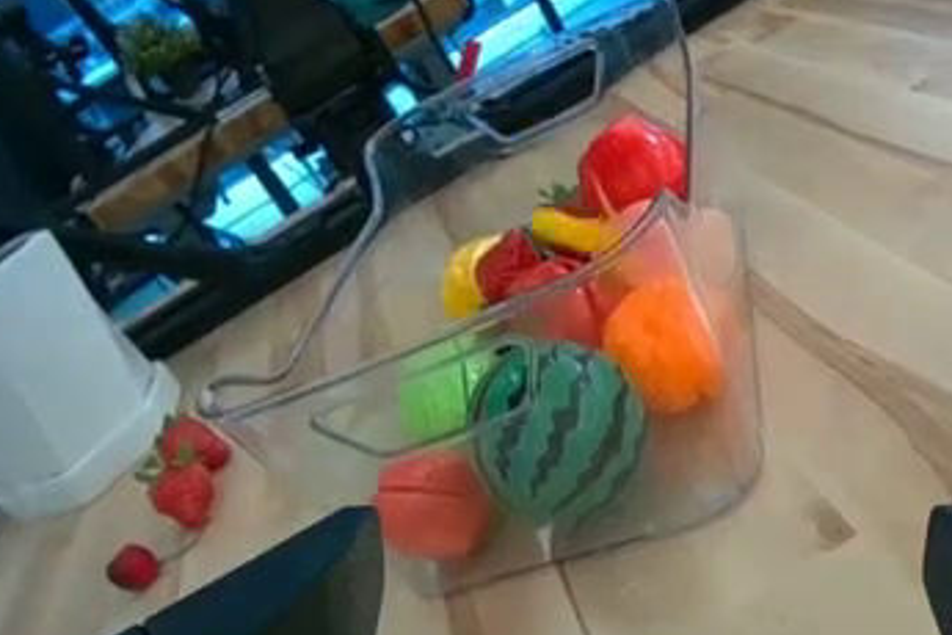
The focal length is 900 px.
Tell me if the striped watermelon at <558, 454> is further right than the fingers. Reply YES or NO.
NO
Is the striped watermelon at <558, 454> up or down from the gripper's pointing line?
down
